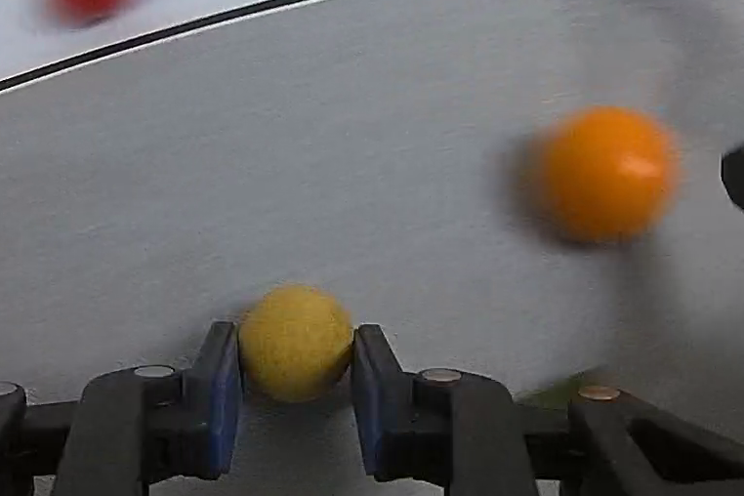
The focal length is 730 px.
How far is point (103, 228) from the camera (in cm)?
18.7
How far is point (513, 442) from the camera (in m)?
0.083
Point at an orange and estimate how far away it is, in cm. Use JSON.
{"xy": [609, 167], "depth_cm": 17.7}
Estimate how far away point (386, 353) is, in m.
0.126
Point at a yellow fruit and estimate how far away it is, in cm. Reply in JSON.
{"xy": [295, 339], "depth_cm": 14.0}
